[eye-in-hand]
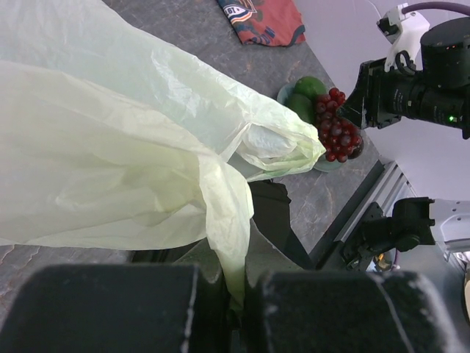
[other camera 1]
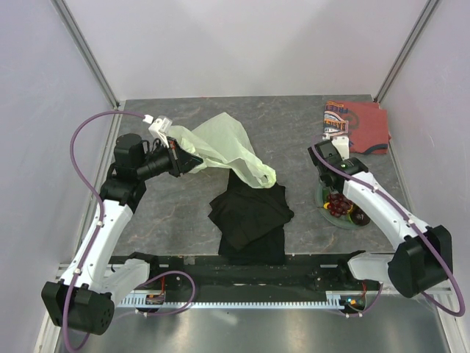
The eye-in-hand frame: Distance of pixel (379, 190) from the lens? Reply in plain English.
The camera depth at pixel (379, 190) is 73 centimeters.

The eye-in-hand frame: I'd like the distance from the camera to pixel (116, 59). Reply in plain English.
The camera sees pixel (116, 59) at a depth of 24 centimeters.

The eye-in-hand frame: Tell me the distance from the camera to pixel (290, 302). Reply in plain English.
The distance from the camera to pixel (290, 302) is 3 centimeters.

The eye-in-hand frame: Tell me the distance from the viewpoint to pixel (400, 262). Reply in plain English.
The range from the camera to pixel (400, 262) is 67 centimeters.

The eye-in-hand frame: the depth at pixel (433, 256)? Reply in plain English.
The distance from the camera to pixel (433, 256) is 77 centimeters.

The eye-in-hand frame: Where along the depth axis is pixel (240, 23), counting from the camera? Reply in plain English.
In camera coordinates, pixel (240, 23) has a depth of 62 centimeters.

